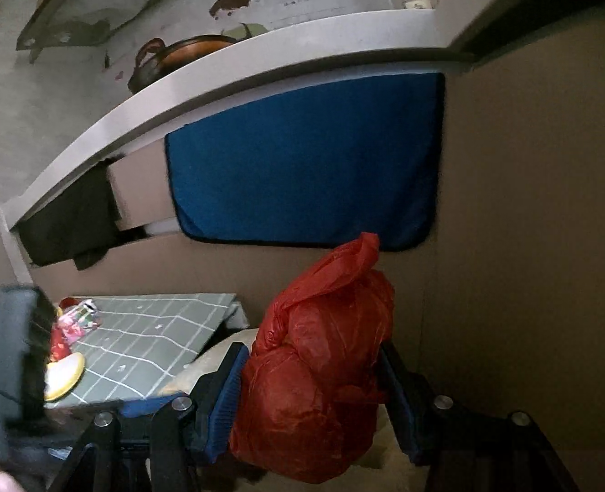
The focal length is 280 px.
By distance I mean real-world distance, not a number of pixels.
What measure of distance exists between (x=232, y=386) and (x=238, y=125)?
12.77 inches

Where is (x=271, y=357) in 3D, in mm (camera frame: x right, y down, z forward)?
(-11, 39, 94)

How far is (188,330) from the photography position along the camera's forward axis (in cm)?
37.3

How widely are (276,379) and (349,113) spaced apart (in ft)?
0.966

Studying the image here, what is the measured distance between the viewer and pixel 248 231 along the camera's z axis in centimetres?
38.7

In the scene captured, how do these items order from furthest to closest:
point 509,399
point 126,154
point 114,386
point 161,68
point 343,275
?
point 161,68, point 126,154, point 114,386, point 509,399, point 343,275

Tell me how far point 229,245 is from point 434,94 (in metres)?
0.345

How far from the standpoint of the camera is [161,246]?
448 millimetres

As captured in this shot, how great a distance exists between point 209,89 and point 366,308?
0.329 metres

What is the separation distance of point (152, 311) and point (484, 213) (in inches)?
20.16

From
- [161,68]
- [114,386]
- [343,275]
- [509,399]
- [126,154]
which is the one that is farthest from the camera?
[161,68]

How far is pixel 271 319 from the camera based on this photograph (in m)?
0.110

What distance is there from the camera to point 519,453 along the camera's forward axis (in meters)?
0.040

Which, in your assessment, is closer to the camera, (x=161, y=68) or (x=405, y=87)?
(x=405, y=87)

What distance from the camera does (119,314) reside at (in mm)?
444

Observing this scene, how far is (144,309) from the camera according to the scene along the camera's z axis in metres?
0.443

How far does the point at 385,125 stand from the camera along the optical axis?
29.0 centimetres

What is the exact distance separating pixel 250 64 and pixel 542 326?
0.386 metres

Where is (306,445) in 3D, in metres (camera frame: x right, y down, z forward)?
(0.001, 0.067, 0.078)

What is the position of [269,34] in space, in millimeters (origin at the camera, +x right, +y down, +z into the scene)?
(-40, -248, 256)

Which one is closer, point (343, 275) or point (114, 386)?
point (343, 275)

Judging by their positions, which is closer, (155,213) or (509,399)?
(509,399)

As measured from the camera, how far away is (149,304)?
1.500 ft
